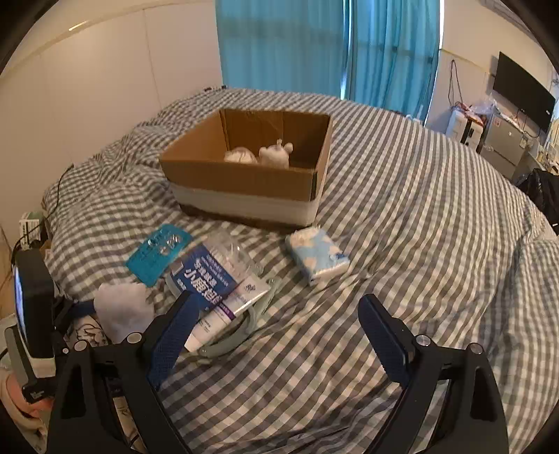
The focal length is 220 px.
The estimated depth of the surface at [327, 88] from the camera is 1552 millimetres.
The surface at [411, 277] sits 214 millimetres from the camera.
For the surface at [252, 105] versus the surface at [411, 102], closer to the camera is the surface at [252, 105].
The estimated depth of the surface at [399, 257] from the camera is 238 millimetres.
